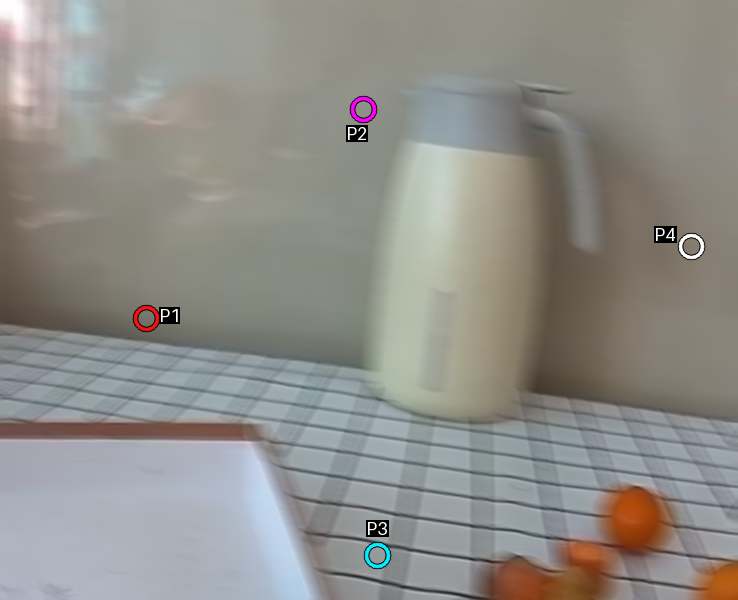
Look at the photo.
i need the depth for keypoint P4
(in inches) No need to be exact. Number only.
28
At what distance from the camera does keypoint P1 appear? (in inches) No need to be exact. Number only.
31
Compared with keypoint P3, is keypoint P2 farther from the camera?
yes
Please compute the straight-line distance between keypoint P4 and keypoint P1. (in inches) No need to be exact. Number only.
22
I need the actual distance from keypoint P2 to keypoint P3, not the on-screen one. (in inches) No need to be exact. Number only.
18
